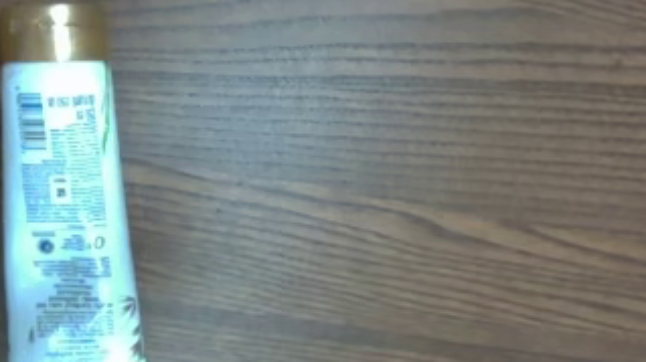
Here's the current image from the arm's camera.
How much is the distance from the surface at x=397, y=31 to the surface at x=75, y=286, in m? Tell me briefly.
The surface at x=397, y=31 and the surface at x=75, y=286 sit about 0.214m from each other.
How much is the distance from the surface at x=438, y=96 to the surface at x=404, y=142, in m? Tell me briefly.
The surface at x=438, y=96 and the surface at x=404, y=142 sit about 0.032m from each other.
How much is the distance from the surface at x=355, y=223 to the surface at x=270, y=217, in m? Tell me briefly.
The surface at x=355, y=223 and the surface at x=270, y=217 sit about 0.048m from each other.
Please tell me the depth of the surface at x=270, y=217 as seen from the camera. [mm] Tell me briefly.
The estimated depth of the surface at x=270, y=217 from the camera is 351mm.
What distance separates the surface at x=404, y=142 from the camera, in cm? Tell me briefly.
The surface at x=404, y=142 has a depth from the camera of 37.1cm.
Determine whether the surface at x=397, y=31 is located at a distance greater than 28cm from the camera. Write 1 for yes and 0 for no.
1
